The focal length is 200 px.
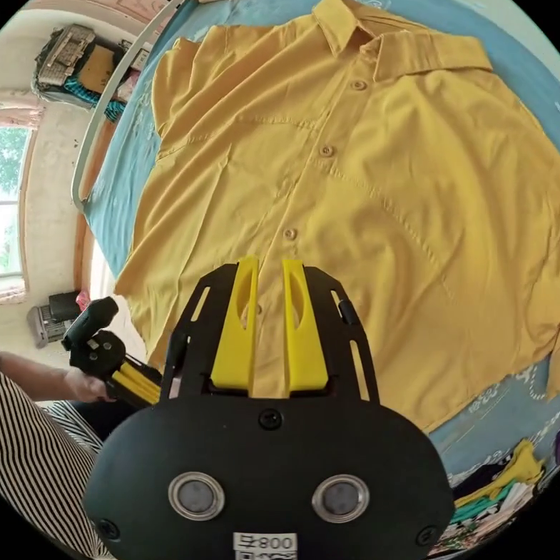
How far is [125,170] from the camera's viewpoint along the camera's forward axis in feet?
1.115

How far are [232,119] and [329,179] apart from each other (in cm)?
16.2

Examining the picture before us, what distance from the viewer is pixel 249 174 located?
0.699ft

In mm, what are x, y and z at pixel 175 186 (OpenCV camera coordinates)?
(-163, -145, 265)

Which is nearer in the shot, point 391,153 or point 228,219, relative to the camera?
point 391,153

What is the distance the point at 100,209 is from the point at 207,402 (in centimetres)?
65.9

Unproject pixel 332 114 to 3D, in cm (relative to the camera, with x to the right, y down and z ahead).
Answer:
(6.0, -17.6, 16.5)

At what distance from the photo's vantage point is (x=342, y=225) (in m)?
0.173

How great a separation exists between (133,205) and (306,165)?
0.370m

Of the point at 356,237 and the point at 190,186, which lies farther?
the point at 190,186

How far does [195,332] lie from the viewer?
0.073 m

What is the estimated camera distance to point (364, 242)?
17.0cm

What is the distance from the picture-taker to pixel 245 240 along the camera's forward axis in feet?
0.746

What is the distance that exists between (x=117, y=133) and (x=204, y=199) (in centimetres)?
50.0

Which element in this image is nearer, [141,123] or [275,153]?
[275,153]

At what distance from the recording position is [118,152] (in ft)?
1.164

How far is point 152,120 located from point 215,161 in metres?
0.273

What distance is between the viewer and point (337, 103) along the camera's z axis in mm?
161

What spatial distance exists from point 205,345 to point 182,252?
0.792ft

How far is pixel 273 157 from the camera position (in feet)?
0.649

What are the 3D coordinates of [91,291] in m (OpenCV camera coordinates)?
(-2.687, 0.214, 2.068)
